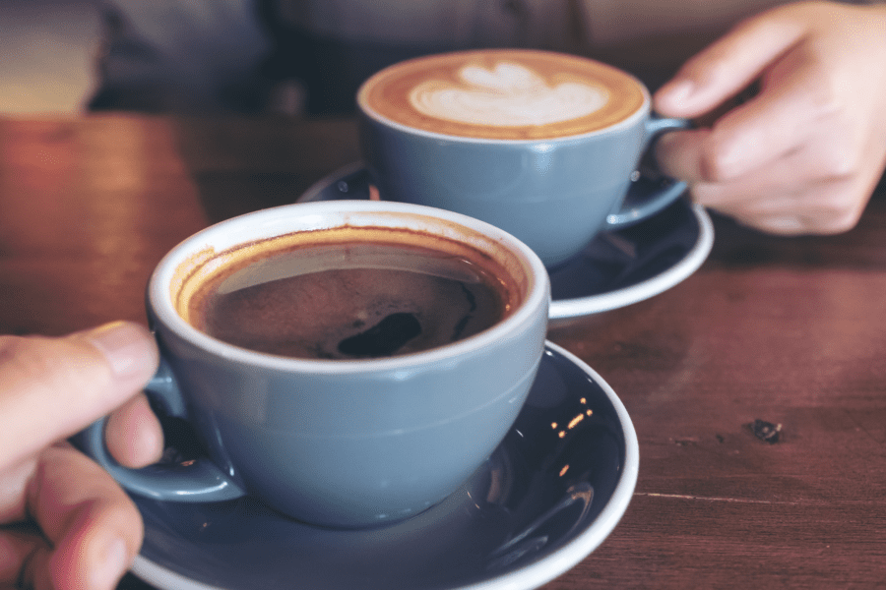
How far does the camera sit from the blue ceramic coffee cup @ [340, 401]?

Approximately 8.8 in

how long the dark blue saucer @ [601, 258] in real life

Approximately 5.4 in

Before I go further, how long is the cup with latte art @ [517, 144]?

Approximately 4.3 in

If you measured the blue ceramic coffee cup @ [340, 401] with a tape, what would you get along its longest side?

Approximately 4.2 in

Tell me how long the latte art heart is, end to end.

Approximately 2.8 in

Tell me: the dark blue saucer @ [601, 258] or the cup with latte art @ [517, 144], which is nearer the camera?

The cup with latte art

